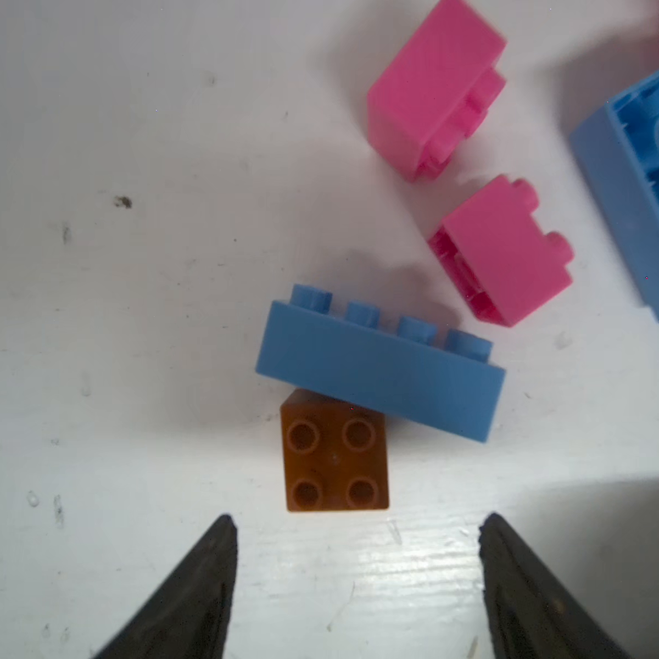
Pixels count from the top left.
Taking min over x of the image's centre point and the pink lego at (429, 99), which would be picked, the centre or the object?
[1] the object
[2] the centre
2
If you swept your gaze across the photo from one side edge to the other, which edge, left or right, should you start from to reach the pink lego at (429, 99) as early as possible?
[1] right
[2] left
1
